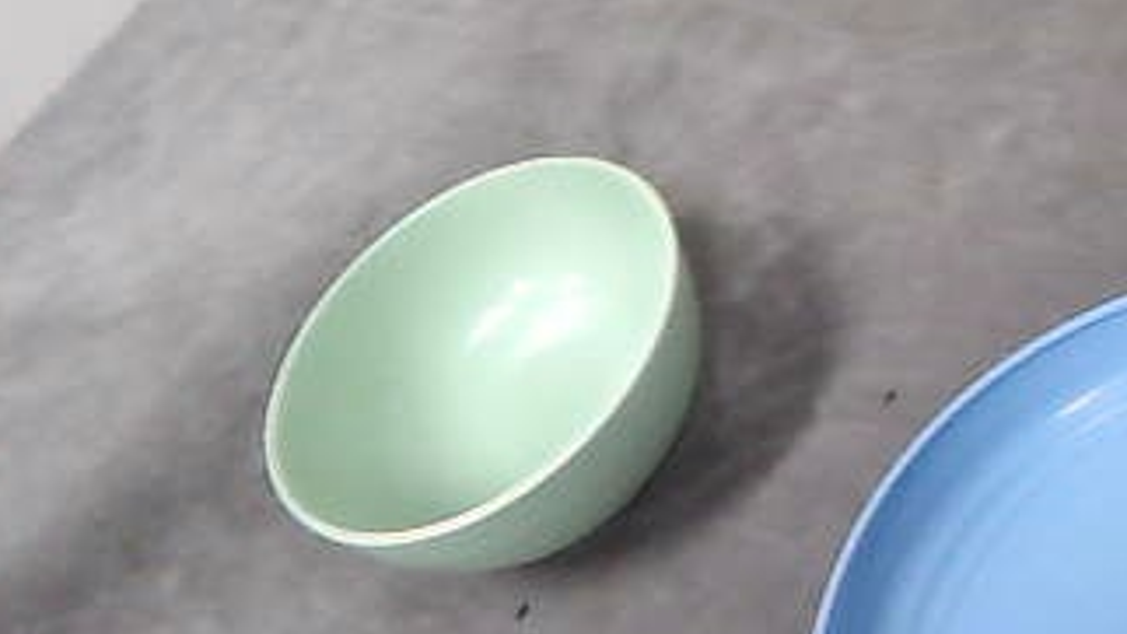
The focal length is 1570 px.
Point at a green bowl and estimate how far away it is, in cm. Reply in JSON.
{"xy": [484, 387], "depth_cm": 51.5}
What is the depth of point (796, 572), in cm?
42.0
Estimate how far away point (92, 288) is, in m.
0.67
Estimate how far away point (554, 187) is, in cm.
49.9
